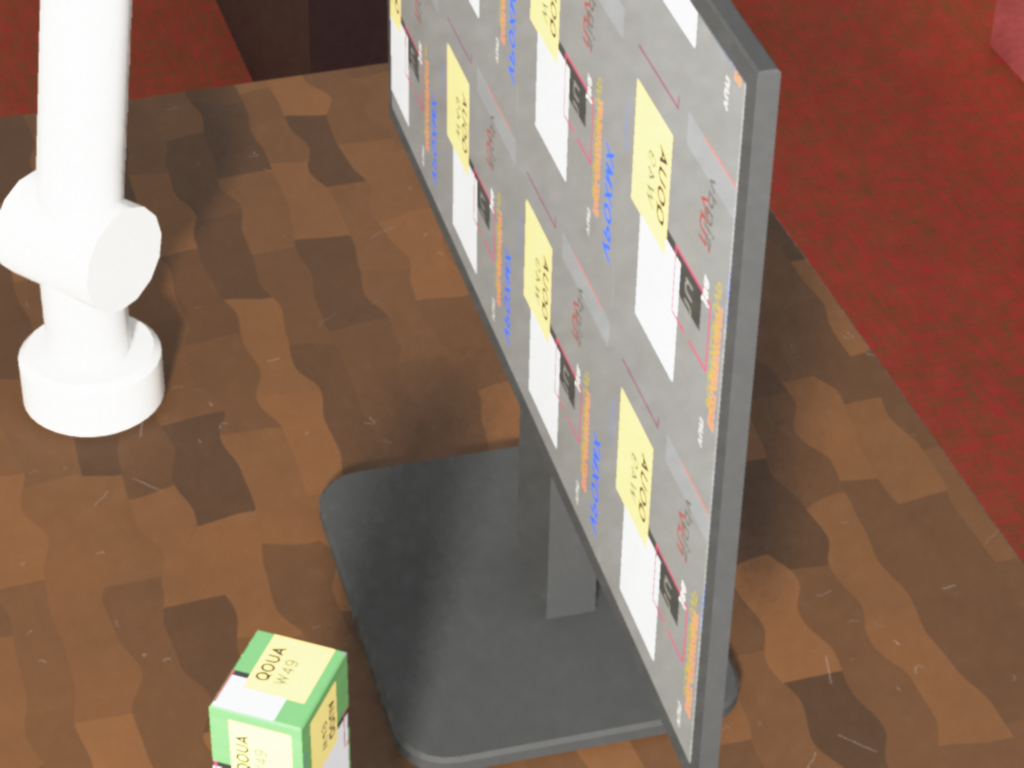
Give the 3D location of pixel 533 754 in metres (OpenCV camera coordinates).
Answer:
(0.010, 0.173, 1.205)

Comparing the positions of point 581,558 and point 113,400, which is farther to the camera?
point 113,400

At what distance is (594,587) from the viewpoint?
1267 millimetres

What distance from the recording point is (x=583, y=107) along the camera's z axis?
40.30 inches

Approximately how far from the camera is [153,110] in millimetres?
1668

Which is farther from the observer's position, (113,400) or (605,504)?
(113,400)

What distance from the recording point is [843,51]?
3.427m

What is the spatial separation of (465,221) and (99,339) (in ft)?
0.757

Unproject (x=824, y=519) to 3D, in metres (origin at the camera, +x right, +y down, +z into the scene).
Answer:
(0.164, 0.071, 1.351)

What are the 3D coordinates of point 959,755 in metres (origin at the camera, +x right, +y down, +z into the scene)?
(0.211, 0.175, 1.215)

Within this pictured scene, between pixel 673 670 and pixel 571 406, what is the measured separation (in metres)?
0.147

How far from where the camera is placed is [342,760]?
3.284 ft

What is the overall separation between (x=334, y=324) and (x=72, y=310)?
7.04 inches

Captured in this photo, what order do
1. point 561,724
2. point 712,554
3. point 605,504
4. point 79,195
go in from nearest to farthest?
point 712,554 < point 605,504 < point 561,724 < point 79,195

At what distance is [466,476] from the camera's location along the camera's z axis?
1359 millimetres

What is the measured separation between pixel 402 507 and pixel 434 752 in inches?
7.01

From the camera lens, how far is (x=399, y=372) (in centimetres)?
144.7

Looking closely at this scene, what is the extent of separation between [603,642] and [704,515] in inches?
12.77

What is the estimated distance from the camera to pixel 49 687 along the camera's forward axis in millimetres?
1241

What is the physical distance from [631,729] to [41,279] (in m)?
0.397

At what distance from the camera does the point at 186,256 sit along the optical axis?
1.535 meters

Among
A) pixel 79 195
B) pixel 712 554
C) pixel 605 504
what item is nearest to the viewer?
pixel 712 554

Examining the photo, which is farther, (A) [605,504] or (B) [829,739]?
(B) [829,739]
